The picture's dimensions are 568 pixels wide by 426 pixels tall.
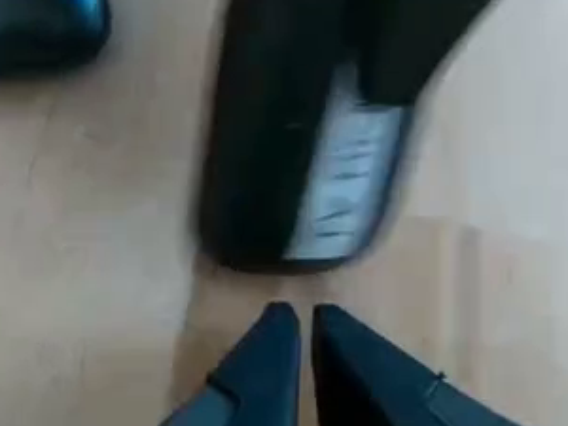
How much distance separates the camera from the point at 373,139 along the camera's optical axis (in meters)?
0.101

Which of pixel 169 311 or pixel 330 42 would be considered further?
pixel 169 311

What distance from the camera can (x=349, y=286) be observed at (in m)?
0.129

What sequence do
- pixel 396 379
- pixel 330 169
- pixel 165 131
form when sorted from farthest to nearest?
pixel 165 131, pixel 330 169, pixel 396 379

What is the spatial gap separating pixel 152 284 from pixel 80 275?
1.4 cm

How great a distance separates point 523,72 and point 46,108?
113 millimetres

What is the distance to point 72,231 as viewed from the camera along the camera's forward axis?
0.118m

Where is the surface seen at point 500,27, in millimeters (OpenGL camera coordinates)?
(54, 47, -158)

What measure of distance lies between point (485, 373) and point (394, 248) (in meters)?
0.033

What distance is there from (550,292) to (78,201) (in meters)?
0.105

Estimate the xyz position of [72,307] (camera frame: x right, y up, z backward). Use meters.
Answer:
(-0.040, -0.018, -0.114)

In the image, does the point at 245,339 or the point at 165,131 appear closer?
the point at 245,339

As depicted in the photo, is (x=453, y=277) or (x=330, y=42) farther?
(x=453, y=277)

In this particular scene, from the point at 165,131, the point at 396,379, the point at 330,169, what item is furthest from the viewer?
the point at 165,131

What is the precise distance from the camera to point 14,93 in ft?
0.401

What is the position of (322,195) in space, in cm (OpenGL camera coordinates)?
(0.6, 0.3, -10.5)

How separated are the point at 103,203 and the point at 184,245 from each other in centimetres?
1.8

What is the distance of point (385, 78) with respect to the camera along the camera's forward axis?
3.66 inches

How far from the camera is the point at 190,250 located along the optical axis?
123 mm

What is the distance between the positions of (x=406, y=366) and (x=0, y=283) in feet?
0.251

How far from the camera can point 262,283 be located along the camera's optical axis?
0.409ft

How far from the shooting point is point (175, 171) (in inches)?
4.97

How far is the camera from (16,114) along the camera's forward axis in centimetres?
12.1
